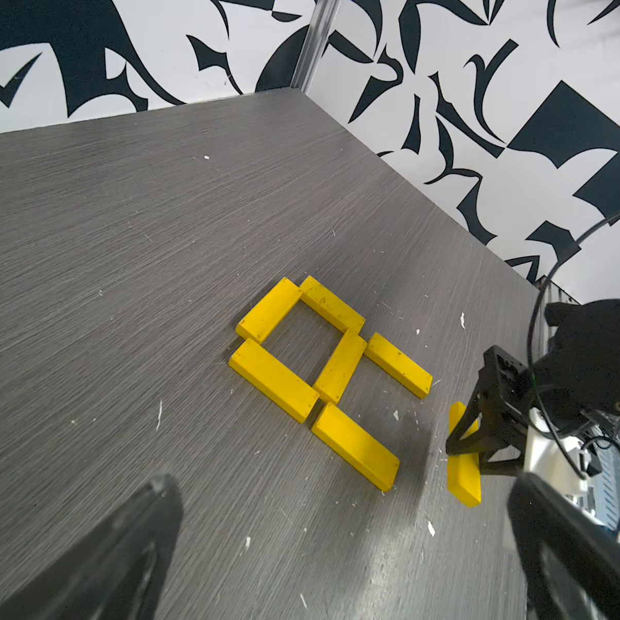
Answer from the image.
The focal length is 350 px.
Measured at the fingertips, my distance to the laid bars located at 270,386 is 0.241 metres.
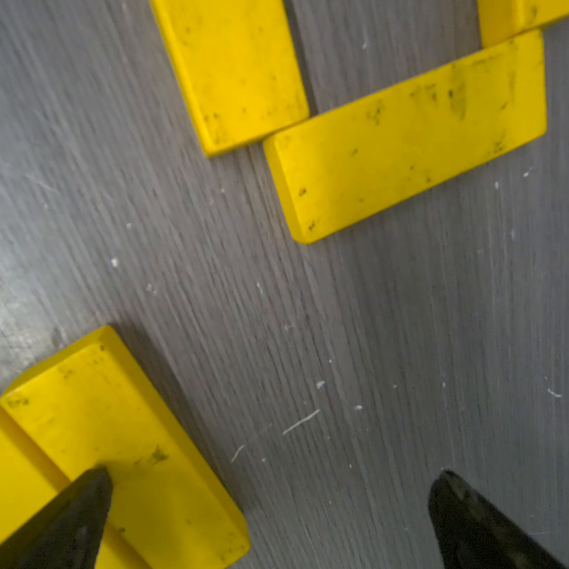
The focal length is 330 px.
Measured at the fingertips, my distance to the building blocks located at 141,434 is 0.044 metres.
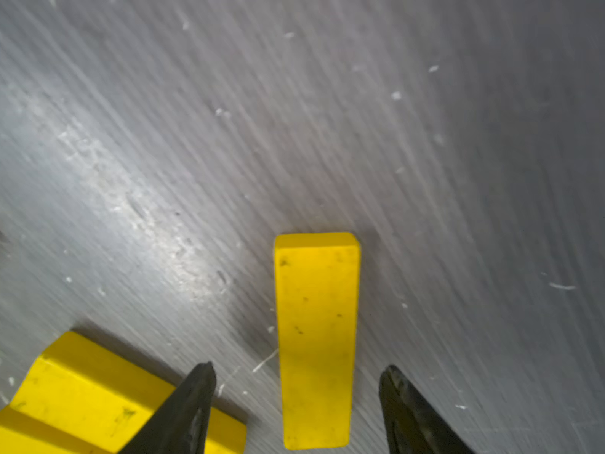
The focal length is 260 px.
Measured at the fingertips, my distance to the single block is 0.015 metres.
